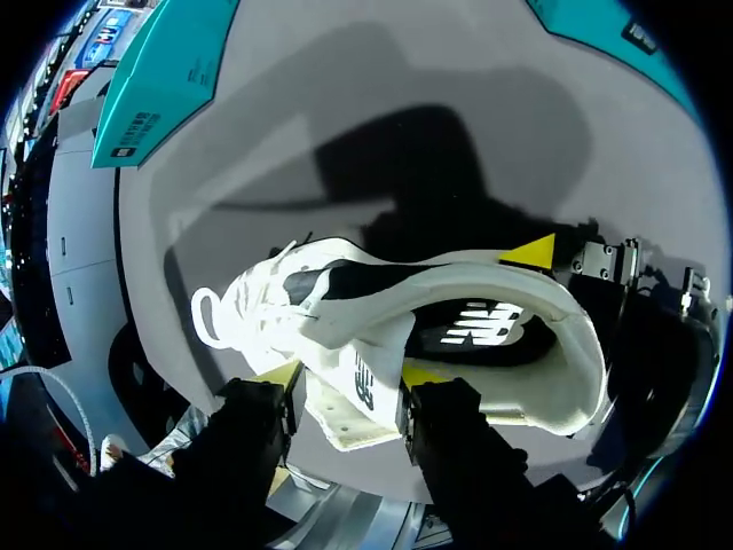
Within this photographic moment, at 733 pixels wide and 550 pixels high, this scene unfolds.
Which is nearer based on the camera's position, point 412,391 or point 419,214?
point 412,391

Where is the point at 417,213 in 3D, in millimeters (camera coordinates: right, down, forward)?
(44, -45, 174)

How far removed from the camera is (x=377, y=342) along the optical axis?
0.10 meters

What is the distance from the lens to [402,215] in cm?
17.8

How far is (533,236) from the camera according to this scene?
0.14 metres

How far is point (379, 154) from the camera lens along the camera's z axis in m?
0.17

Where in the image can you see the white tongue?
[356,394]

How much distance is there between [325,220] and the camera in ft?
0.67

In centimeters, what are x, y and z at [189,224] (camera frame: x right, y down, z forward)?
(-24.6, -7.3, 28.7)

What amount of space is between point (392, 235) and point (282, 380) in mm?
133

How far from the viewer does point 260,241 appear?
23.6 centimetres

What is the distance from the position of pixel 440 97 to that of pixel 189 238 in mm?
357

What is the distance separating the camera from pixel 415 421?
7.2cm

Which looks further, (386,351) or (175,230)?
(175,230)

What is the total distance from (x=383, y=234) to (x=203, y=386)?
479 millimetres

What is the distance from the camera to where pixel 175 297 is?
350mm

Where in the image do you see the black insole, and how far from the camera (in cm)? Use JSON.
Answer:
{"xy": [481, 328], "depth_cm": 13.4}

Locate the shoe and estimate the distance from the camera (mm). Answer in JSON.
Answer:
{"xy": [378, 301], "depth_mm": 100}

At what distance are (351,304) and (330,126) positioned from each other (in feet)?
0.53

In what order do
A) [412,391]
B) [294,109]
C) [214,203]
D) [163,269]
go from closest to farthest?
1. [412,391]
2. [294,109]
3. [214,203]
4. [163,269]
